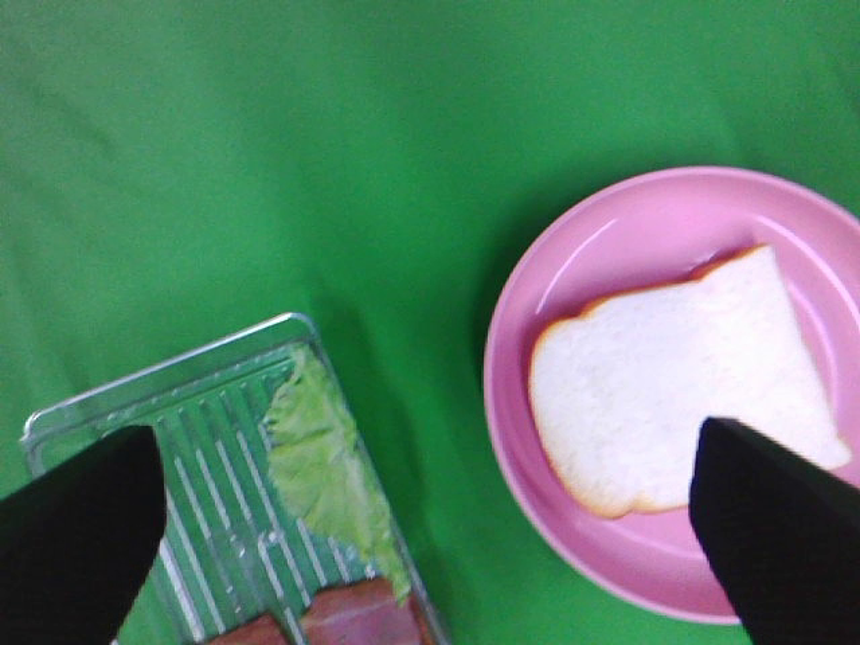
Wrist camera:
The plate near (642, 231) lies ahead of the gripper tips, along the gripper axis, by 0.214 m.
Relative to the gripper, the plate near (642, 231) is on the right.
